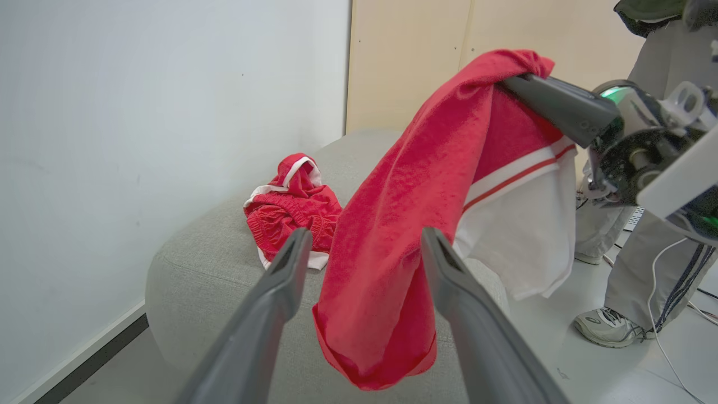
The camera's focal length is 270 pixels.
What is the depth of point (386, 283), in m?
0.17
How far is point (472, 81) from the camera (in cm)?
16.3
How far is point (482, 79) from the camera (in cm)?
16.3
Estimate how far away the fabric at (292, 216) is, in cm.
42.4
